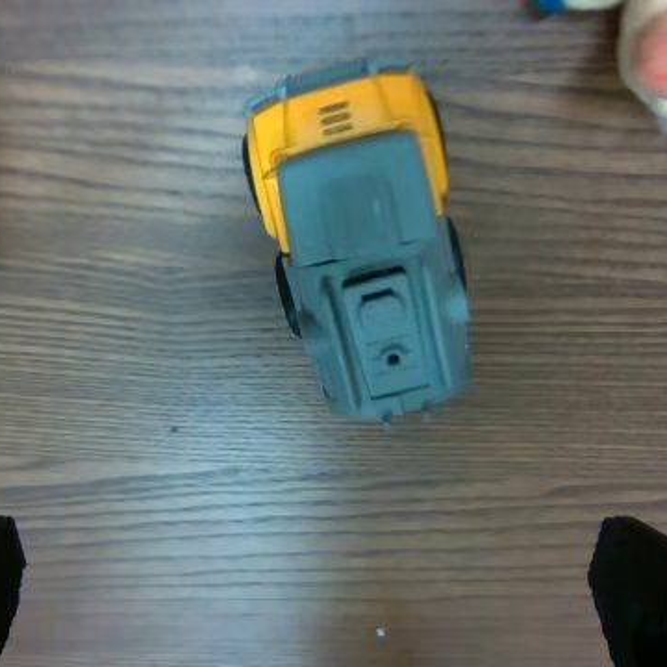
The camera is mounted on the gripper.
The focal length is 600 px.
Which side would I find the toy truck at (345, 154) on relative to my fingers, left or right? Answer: Horizontally, the toy truck at (345, 154) is offset from the gripper to the right.
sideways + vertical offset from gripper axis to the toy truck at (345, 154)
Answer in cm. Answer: Aligning the claw with the toy truck at (345, 154) in the gripper's own frame takes 1.2 centimeters to the right and 4.8 centimeters up.
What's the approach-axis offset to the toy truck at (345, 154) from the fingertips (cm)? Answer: Along the gripper's pointing direction, the toy truck at (345, 154) lies ahead of the fingertips by 8.8 centimeters.
